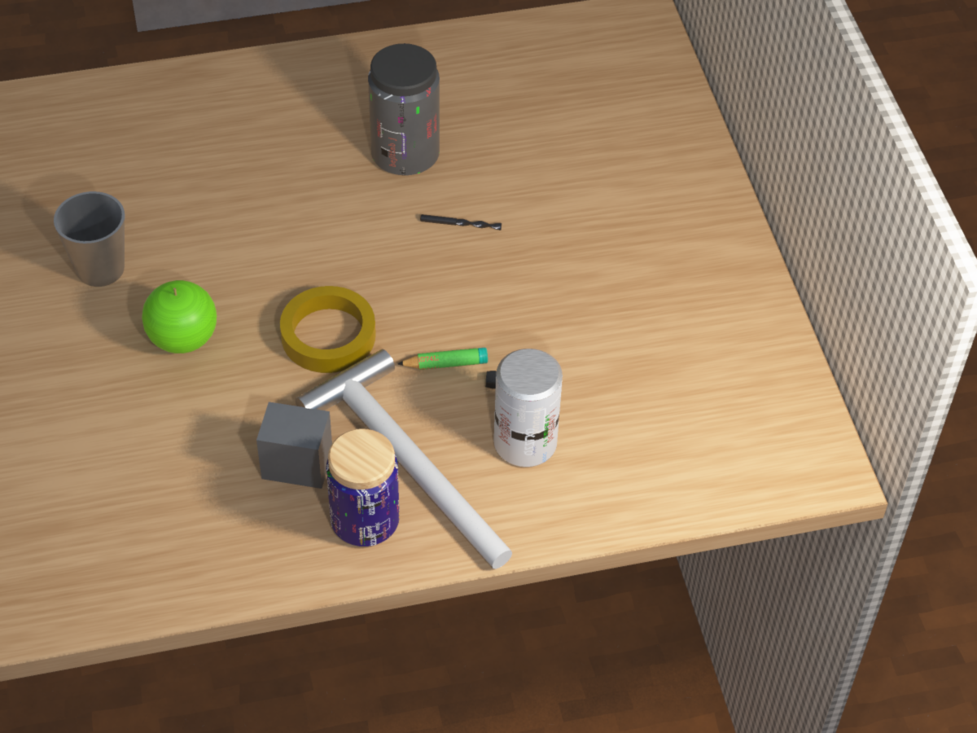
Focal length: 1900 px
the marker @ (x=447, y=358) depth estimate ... 6.7 ft.
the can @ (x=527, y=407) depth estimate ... 6.2 ft.
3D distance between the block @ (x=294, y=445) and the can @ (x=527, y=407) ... 0.8 ft.
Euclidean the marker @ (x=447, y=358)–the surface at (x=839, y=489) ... 1.4 ft.
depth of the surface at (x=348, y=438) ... 6.0 ft.
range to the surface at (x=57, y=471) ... 6.4 ft.
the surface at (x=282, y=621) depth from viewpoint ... 6.1 ft.
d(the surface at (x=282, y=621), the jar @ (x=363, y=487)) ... 0.5 ft.
